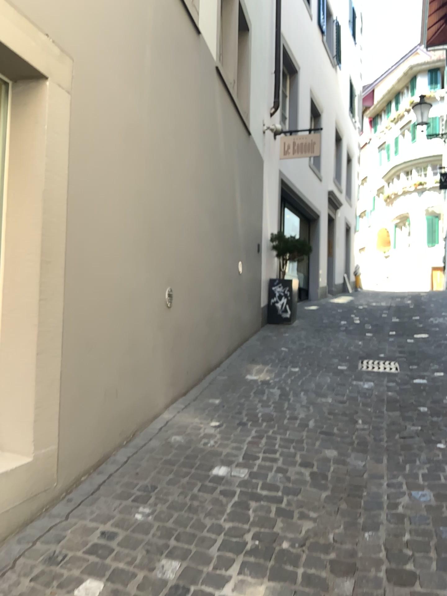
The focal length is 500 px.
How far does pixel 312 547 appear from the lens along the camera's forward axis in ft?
6.81

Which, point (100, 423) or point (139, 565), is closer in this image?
point (139, 565)

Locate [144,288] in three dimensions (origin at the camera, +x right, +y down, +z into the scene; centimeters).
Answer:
(-54, -5, 337)

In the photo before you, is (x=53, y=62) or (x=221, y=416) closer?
(x=53, y=62)

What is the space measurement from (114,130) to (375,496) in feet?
7.92

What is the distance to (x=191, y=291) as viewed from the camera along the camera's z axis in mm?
4445

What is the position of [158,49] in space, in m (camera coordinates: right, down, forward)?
(-0.46, -1.73, 3.51)

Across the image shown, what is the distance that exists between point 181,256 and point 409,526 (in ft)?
8.66

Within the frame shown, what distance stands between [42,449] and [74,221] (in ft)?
3.63

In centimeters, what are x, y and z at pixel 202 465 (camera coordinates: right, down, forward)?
(-12, 95, 281)

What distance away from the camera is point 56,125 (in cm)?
237

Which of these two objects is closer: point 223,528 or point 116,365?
point 223,528

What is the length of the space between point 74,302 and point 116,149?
974mm

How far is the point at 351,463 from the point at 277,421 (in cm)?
78

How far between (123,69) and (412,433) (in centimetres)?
290

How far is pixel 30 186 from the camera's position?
2311 millimetres

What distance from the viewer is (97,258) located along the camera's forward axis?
278cm

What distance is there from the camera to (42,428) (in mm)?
2291

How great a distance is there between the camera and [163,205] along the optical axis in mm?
3676

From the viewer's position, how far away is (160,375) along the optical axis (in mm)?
3686

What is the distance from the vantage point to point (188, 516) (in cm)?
228

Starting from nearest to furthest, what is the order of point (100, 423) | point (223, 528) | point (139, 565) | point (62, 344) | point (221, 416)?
1. point (139, 565)
2. point (223, 528)
3. point (62, 344)
4. point (100, 423)
5. point (221, 416)

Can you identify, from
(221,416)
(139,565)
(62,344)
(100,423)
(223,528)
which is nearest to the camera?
(139,565)
